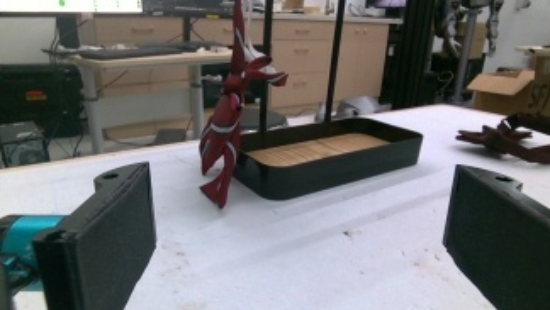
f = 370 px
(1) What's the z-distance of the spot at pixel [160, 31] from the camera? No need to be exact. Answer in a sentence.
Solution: Measured from the camera, the spot at pixel [160, 31] is 8 feet away.
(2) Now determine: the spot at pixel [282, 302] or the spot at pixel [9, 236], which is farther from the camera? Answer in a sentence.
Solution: Between the spot at pixel [282, 302] and the spot at pixel [9, 236], the greater distance from the camera belongs to the spot at pixel [282, 302].
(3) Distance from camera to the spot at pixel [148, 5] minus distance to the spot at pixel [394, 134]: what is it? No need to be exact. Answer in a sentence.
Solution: Behind the spot at pixel [394, 134], at a greater camera distance, sits the spot at pixel [148, 5], by 4 feet.
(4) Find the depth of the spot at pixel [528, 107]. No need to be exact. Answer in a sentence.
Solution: From the viewpoint of this photo, the spot at pixel [528, 107] is 7 feet away.
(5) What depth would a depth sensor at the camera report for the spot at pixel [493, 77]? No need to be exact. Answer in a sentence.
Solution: The distance between the lens and the spot at pixel [493, 77] is 7 feet.
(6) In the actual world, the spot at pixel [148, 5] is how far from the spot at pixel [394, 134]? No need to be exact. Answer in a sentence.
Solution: The distance from the spot at pixel [148, 5] to the spot at pixel [394, 134] is 5 feet.
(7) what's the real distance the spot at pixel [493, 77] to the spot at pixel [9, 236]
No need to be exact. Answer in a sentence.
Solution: The spot at pixel [9, 236] lies at a distance from the spot at pixel [493, 77] of about 8 feet.
